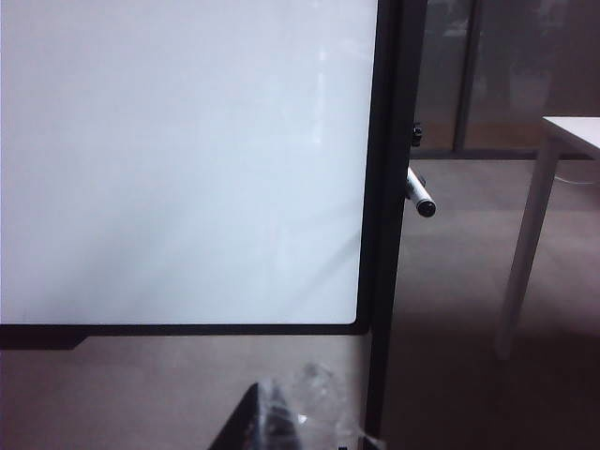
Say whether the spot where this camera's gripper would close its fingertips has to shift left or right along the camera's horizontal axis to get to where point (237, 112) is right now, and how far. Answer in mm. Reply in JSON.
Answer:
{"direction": "left", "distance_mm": 52}

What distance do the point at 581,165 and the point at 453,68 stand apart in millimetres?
1104

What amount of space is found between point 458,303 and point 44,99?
1523 mm

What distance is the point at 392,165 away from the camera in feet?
1.28

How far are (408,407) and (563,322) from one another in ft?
2.32

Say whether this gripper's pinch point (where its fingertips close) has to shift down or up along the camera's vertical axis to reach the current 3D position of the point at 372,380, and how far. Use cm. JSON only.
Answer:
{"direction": "down", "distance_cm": 15.0}

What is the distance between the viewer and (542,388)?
1255 millimetres

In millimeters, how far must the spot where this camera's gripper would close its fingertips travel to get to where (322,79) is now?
322

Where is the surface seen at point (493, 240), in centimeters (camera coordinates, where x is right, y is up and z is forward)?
(89.3, -8.0, 203.1)

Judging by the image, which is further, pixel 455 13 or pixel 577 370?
pixel 455 13

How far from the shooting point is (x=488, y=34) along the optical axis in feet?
9.07

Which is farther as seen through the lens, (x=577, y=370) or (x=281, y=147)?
(x=577, y=370)

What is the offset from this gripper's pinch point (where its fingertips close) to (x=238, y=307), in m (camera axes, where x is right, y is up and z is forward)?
(-0.067, -0.058, 0.389)

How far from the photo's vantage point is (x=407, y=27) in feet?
1.11

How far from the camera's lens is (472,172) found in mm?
2867

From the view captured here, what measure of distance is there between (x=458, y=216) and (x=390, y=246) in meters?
1.98

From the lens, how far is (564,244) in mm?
1993

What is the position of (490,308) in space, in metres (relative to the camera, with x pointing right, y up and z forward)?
(0.682, -0.314, 1.576)

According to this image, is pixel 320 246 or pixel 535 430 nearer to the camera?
pixel 320 246

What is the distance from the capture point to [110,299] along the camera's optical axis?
1.581 ft

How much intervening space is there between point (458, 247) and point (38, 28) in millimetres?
1883

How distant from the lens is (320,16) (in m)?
0.35

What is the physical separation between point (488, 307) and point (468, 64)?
6.258ft

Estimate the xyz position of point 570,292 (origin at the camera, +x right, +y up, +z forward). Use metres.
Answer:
(1.028, -0.265, 1.662)

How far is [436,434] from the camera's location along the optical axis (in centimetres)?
113.4

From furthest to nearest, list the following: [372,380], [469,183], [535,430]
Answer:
[469,183] > [535,430] > [372,380]

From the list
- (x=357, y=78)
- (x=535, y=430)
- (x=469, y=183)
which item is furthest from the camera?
(x=469, y=183)
